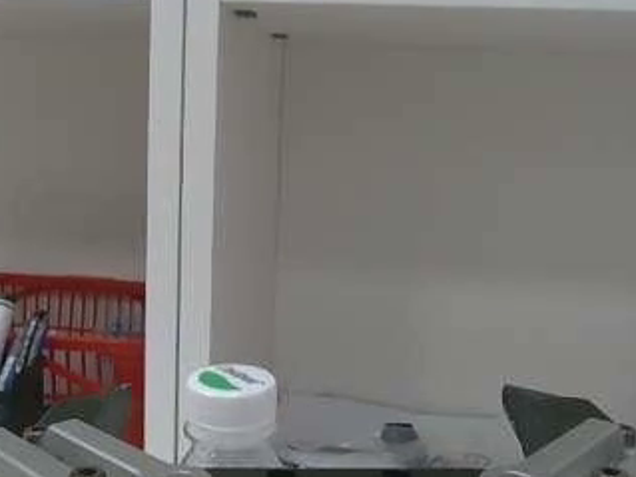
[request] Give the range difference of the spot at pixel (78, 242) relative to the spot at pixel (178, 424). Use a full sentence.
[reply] The spot at pixel (78, 242) sits deeper in the scene than the spot at pixel (178, 424), by 23.9 centimetres.
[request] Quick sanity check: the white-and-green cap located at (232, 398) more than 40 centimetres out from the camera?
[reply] Nope
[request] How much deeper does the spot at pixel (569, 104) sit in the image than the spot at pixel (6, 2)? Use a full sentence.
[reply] Relative to the camera, the spot at pixel (569, 104) is deeper than the spot at pixel (6, 2) by 18.5 centimetres.
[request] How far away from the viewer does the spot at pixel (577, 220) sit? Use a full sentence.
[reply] The spot at pixel (577, 220) has a depth from the camera of 64.6 centimetres.
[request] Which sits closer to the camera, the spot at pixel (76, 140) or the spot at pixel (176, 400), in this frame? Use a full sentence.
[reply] In this photo, of the spot at pixel (76, 140) and the spot at pixel (176, 400), the one closer to the camera is the spot at pixel (176, 400).
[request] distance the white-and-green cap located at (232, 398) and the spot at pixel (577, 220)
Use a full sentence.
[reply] Measured point to point, the white-and-green cap located at (232, 398) and the spot at pixel (577, 220) are 46.0 centimetres apart.
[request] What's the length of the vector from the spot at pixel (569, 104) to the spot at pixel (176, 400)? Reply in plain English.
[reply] Straight-line distance, the spot at pixel (569, 104) to the spot at pixel (176, 400): 39.2 centimetres.
